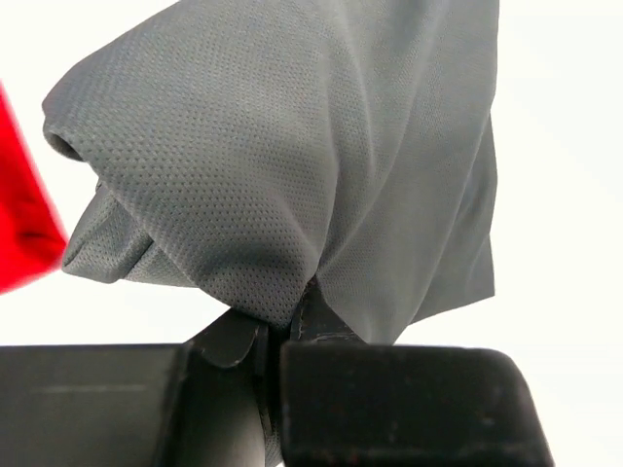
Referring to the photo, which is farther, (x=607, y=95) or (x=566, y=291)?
(x=566, y=291)

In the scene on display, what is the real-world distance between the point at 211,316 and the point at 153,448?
26.6 centimetres

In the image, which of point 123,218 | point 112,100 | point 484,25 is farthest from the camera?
point 484,25

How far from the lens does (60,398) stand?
0.032 meters

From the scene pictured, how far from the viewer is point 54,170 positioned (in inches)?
10.94

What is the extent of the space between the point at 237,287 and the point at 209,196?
25 mm

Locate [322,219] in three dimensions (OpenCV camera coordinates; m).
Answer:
(0.006, -0.006, 0.125)

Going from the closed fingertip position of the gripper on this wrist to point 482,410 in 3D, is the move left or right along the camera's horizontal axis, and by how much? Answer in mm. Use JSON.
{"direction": "right", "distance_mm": 20}

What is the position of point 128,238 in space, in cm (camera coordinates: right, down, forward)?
(-5.7, 0.1, 12.3)

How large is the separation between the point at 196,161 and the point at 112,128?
2.1 centimetres

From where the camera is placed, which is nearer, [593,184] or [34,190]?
[593,184]

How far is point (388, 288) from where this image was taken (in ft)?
0.656

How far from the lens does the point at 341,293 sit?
0.565 ft

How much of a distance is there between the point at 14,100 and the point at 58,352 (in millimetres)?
316

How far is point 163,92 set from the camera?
3.91 inches

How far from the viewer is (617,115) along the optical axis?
22.4 cm

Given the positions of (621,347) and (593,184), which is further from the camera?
(621,347)

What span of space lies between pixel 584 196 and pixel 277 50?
8.72 inches

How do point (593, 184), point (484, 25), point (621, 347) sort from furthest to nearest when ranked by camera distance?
point (621, 347)
point (593, 184)
point (484, 25)

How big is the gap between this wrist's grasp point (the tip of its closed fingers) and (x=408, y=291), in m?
0.097

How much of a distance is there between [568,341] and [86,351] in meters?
0.308

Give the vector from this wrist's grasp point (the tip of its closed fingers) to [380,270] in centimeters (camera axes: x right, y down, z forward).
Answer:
(4.3, 0.0, 4.0)

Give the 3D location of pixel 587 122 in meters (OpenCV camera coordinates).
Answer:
(0.170, -0.069, 0.227)

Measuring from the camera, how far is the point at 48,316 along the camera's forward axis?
308 millimetres

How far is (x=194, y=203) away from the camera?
0.095 metres

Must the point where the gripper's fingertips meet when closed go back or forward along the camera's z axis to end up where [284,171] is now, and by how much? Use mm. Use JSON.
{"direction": "back", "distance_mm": 37}

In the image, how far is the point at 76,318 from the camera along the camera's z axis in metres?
0.305
